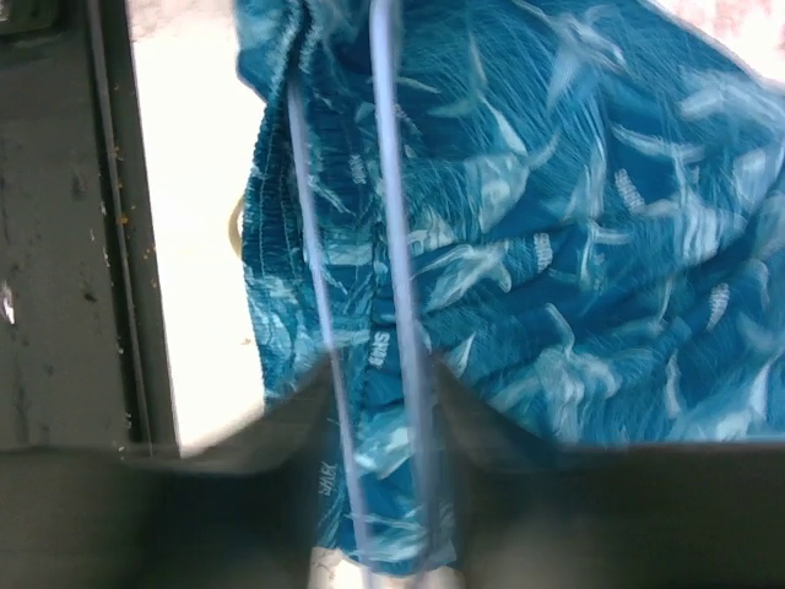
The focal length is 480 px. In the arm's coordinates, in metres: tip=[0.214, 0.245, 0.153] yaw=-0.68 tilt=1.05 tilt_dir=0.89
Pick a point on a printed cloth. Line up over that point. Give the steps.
Printed cloth: pixel (595, 178)
Going straight down, the gripper lands at: (383, 372)
Error right in the image ≈ 0.116 m
Error up in the image ≈ 0.103 m
Image right, in the arm's axes = (cos(yaw), sin(yaw)) = (cos(-0.68), sin(-0.68)) = (0.778, -0.629)
Image up, in the arm's axes = (-sin(yaw), cos(yaw)) = (0.629, 0.778)
Move = error right * image right + error up * image up = 0.116 * (0.778, -0.629) + 0.103 * (0.629, 0.778) = (0.155, 0.007) m
Goal = tip + move = (0.214, 0.245) + (0.155, 0.007) = (0.369, 0.252) m
Distance to move = sqrt(0.155^2 + 0.007^2) = 0.155 m
Lined up before moving (within 0.02 m)? 0.155 >= 0.02, so no
